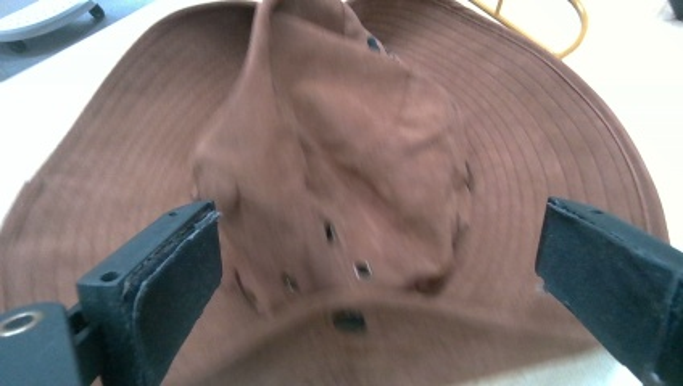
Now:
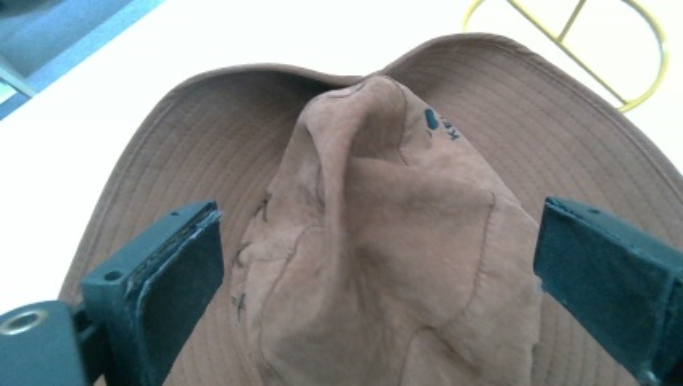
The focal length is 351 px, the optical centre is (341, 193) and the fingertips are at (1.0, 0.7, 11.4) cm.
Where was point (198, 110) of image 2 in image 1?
[178, 45]
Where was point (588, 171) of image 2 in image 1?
[515, 94]
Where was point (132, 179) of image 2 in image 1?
[114, 99]
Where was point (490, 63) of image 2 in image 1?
[431, 18]
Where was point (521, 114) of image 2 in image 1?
[458, 59]
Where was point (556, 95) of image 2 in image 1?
[487, 40]
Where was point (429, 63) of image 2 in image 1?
[380, 19]
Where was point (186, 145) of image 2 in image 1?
[165, 76]
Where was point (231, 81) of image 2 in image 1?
[208, 20]
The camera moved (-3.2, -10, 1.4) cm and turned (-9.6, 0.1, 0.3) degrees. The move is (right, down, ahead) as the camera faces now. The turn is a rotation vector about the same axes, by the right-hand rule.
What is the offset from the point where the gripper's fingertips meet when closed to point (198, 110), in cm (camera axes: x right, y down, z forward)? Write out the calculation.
Same point in image 1: (178, 45)
Lens distortion: small
Corrected for the turn = (178, 45) rotated by (9.6, -0.1, -0.3) degrees = (161, -29)
Parallax in y = -29 - 110 = -139 px
Pixels from centre = -29 - 193 = -222 px
Depth = (focal length × move down - pixels from centre × move ahead) / parallax = (351 × (-10) - (-222) × 1.4) / (-139) = (-3510 - (-310.8)) / (-139) = -3199.2 / (-139) = 23.0 cm
Right of the camera = (x - centre x) × depth / focal length = (198 - 341) × 23.0 / 351 = -9.4 cm
Down from the camera = (y - centre y) × depth / focal length = (110 - 193) × 23.0 / 351 = -5.4 cm
Offset = (right, down, depth) - fingertips = (-9.4, -5.4, 23.0) - (1.0, 0.7, 11.4) = (-10.4, -6.1, 11.6) cm
Between the fingers? no
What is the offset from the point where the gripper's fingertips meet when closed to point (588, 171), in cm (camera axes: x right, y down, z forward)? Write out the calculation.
Same point in image 1: (515, 94)
Lens distortion: small
Corrected for the turn = (515, 94) rotated by (9.6, -0.1, -0.3) degrees = (525, 26)
Parallax in y = 26 - 171 = -145 px
Pixels from centre = 26 - 193 = -167 px
Depth = (focal length × move down - pixels from centre × move ahead) / parallax = (351 × (-10) - (-167) × 1.4) / (-145) = (-3510 - (-233.8)) / (-145) = -3276.2 / (-145) = 22.6 cm
Right of the camera ≈ 16.1 cm
Down from the camera ≈ -1.4 cm
Offset = (right, down, depth) - fingertips = (16.1, -1.4, 22.6) - (1.0, 0.7, 11.4) = (15.1, -2.1, 11.2) cm
Between the fingers? no
